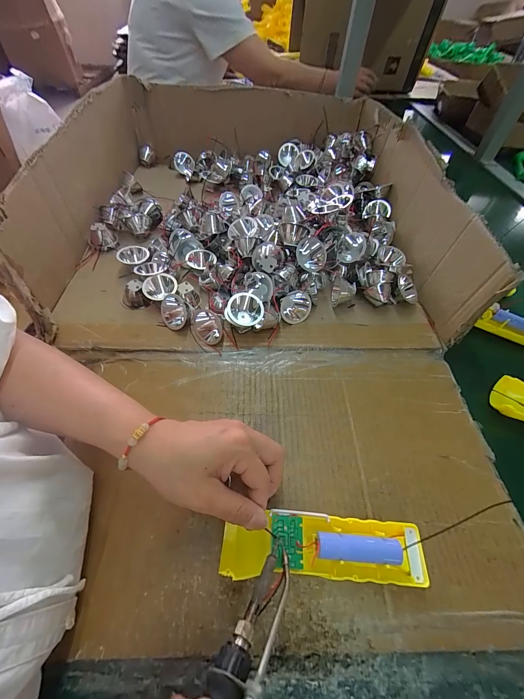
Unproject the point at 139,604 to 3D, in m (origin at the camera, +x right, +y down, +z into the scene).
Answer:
(-0.094, 0.197, 0.221)

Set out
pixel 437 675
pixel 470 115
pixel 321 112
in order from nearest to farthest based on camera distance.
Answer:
pixel 437 675, pixel 321 112, pixel 470 115

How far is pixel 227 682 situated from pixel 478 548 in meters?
0.217

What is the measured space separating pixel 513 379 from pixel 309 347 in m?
0.228

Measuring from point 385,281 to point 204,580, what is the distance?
0.370 metres

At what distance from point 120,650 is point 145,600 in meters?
0.029

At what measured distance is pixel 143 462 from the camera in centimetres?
20.5

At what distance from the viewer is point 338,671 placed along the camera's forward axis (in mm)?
203

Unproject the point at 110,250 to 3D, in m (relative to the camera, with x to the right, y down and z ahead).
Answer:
(-0.230, -0.150, 0.435)

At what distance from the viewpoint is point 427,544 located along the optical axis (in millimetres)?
243

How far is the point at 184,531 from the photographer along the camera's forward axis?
25.0 centimetres

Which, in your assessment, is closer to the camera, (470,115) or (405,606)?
(405,606)

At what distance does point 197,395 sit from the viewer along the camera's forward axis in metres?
0.327

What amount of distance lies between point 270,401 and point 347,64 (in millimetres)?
942

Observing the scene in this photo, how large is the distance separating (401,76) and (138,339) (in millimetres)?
1192

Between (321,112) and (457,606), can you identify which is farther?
(321,112)

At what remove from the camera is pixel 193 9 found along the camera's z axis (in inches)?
22.86

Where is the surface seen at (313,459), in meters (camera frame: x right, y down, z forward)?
(0.051, 0.110, 0.287)

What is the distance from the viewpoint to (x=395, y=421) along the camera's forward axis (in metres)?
0.309

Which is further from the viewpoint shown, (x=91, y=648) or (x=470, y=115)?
(x=470, y=115)

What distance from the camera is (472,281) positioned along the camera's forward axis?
0.314m

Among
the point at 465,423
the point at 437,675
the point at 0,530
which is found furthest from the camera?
the point at 465,423

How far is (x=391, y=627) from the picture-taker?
0.698ft
